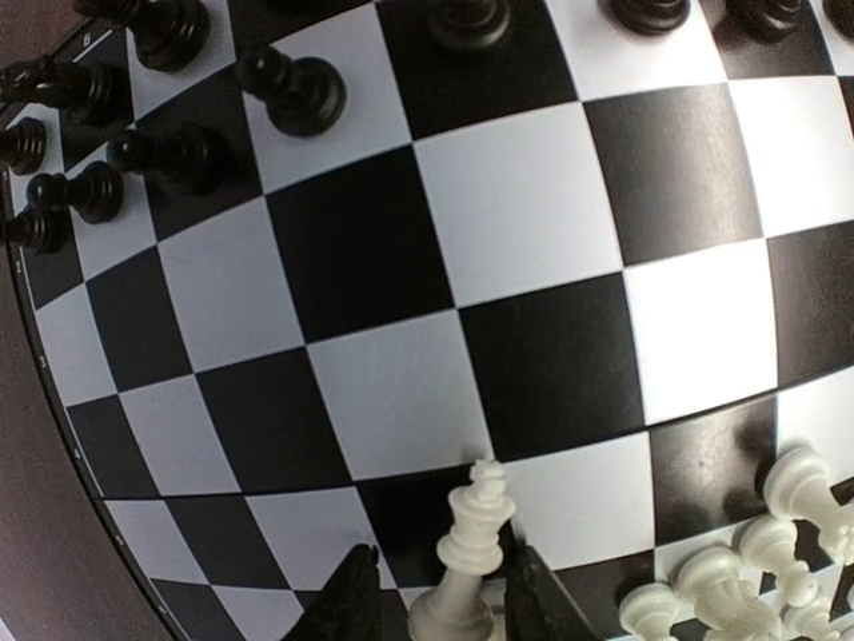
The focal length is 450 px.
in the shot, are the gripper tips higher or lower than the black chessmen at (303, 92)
lower
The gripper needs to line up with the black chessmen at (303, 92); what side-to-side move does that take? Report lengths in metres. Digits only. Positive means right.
-0.025
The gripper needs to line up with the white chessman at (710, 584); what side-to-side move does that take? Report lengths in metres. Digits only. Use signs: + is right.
+0.061
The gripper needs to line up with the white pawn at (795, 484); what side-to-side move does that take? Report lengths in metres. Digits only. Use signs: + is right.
+0.077
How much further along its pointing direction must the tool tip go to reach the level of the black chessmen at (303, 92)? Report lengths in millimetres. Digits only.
15
